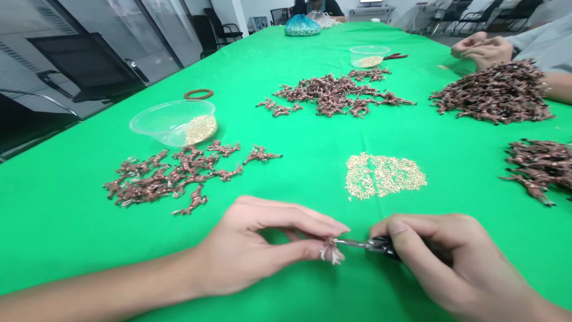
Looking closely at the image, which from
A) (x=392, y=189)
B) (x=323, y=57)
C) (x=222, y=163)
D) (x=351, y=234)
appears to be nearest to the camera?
(x=351, y=234)

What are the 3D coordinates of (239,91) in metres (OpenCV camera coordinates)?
(-0.139, -0.278, 0.495)

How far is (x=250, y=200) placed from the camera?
0.17 metres

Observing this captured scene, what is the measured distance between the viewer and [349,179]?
245mm

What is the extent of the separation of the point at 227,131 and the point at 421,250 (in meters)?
0.36

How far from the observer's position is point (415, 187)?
22.7 cm

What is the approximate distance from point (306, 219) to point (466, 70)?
0.84 m

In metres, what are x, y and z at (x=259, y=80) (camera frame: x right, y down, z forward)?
(-0.089, -0.366, 0.552)

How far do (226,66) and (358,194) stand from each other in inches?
32.72

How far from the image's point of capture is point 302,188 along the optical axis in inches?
9.67

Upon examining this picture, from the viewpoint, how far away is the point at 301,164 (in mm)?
276

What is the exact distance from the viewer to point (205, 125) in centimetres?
33.4

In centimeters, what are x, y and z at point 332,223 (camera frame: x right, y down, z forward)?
(4.2, 7.3, 15.8)

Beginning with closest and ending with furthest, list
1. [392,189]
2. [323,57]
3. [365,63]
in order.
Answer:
[392,189]
[365,63]
[323,57]

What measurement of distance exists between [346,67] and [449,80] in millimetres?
338

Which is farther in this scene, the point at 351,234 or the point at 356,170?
the point at 356,170

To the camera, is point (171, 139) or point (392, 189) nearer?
point (392, 189)

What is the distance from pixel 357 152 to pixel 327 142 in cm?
5.8

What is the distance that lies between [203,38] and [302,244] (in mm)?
2342

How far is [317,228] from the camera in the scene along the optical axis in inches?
5.70

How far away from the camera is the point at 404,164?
10.04 inches

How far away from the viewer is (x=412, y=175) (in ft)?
0.79

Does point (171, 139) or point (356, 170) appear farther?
point (171, 139)
